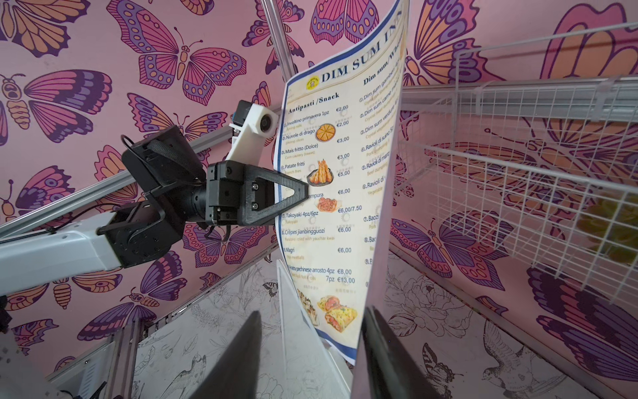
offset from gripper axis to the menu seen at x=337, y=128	right by 0.024 m, up by 0.041 m
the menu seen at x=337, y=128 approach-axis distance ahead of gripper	0.182 m
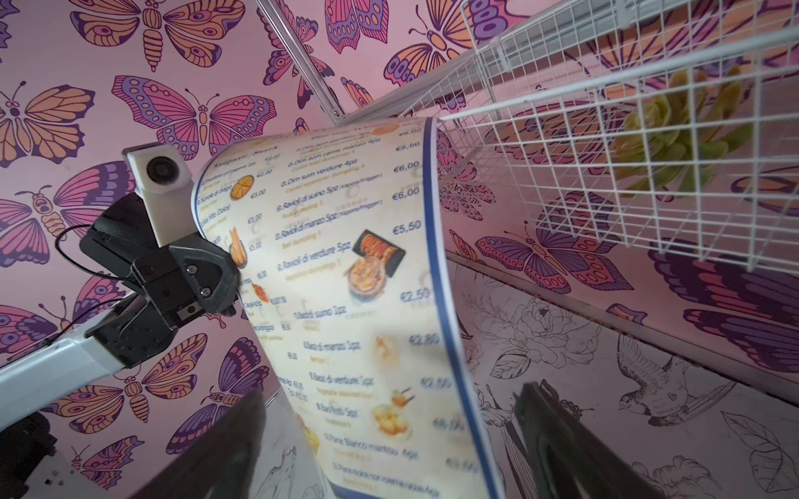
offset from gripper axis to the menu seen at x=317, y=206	left by 0.035 m, up by 0.046 m
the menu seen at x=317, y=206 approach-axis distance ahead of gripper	0.058 m
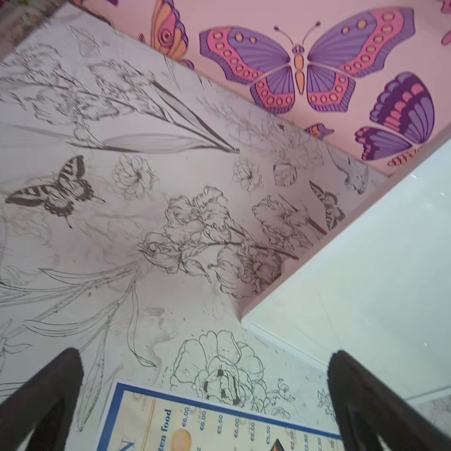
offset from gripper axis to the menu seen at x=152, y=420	left by 0.049 m, down by 0.164 m
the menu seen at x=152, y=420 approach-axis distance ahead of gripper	0.065 m
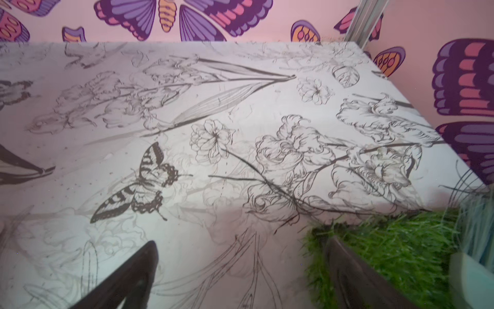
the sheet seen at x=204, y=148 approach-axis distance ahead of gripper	0.121 m
